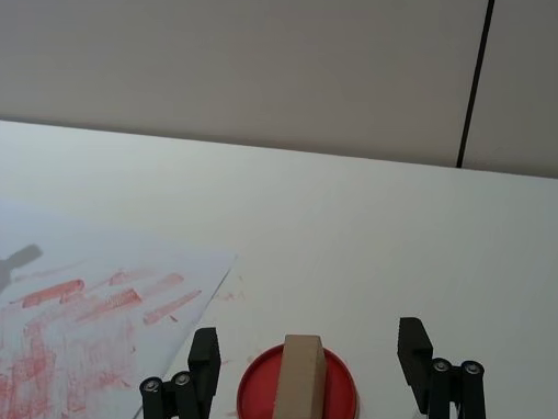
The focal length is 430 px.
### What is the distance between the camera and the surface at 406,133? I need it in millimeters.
378

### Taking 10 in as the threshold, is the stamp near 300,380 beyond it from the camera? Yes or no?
No.

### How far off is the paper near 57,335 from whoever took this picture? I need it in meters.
0.285

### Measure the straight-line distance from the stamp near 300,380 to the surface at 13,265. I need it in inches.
10.3

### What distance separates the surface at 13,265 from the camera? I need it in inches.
13.4

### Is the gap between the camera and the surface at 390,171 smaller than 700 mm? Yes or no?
Yes.

